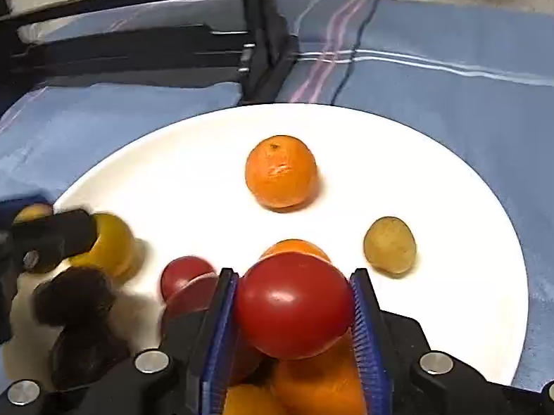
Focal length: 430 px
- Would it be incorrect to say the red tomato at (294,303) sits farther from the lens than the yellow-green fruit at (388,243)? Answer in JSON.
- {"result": "yes"}
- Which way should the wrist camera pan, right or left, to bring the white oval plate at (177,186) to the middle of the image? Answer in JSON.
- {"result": "left"}
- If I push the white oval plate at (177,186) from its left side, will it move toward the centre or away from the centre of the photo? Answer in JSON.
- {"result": "toward the centre"}
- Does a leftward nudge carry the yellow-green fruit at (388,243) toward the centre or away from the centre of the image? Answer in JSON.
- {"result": "toward the centre"}
